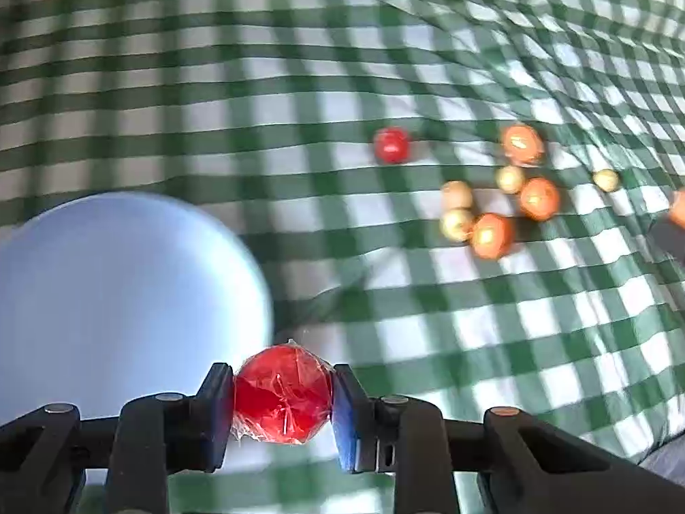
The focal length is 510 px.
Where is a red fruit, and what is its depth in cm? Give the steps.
Location: (284, 387)
Edges: (281, 442), (283, 345)
Span in the image = sqrt((283 - 281)^2 + (442 - 345)^2) = 97 px
Physical span ≈ 2.8 cm
Distance = focal length * physical span / span in the image = 510 * 2.8 / 97 = 14.7 cm
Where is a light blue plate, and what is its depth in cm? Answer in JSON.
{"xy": [114, 298], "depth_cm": 32.7}
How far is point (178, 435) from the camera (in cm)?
9.7
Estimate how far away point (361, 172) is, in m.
0.422
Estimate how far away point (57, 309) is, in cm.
31.6
